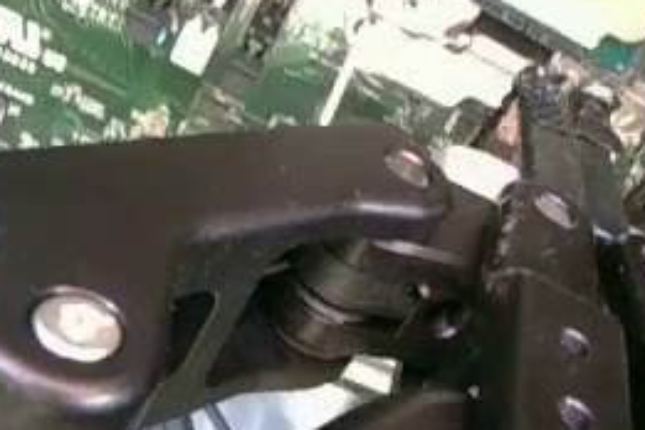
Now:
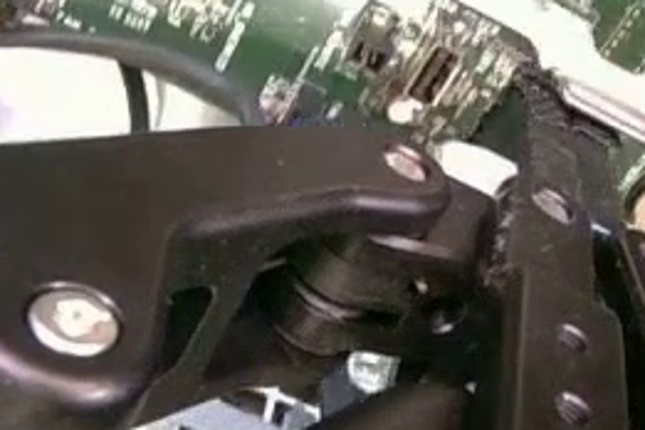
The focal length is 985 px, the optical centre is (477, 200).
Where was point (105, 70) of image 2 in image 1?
hidden
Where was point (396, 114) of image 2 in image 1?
hidden
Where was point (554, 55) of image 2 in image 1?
hidden
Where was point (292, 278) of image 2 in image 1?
on the gripper
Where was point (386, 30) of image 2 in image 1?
hidden
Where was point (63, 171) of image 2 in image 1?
on the gripper
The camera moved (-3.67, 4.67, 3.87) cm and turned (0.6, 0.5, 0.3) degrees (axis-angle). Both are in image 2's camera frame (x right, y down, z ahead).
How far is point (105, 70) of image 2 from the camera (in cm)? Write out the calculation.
In image 1: hidden, so can't triangulate
Depth ~ 21.9 cm
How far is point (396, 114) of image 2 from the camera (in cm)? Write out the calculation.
In image 1: hidden, so can't triangulate
Depth ~ 19.8 cm
